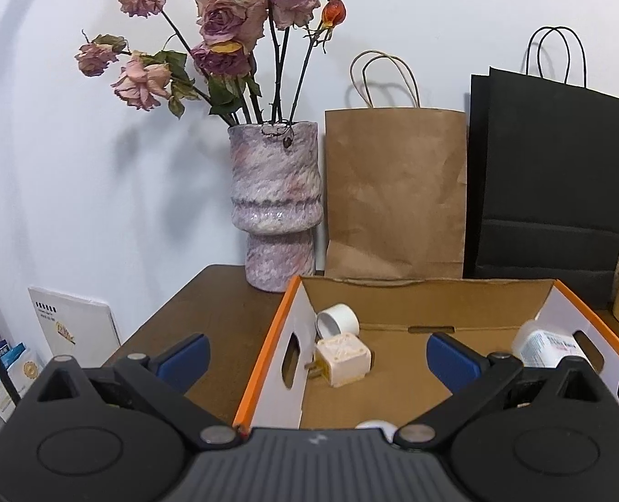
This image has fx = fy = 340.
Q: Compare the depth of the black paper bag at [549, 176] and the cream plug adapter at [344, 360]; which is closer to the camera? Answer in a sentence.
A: I'd say the cream plug adapter.
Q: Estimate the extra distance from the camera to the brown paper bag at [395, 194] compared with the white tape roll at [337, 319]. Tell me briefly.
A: 11.1 centimetres behind.
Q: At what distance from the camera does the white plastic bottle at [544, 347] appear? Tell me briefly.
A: 22.9 centimetres, roughly.
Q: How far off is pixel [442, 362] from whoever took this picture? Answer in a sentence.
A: It's 12.2 centimetres away.
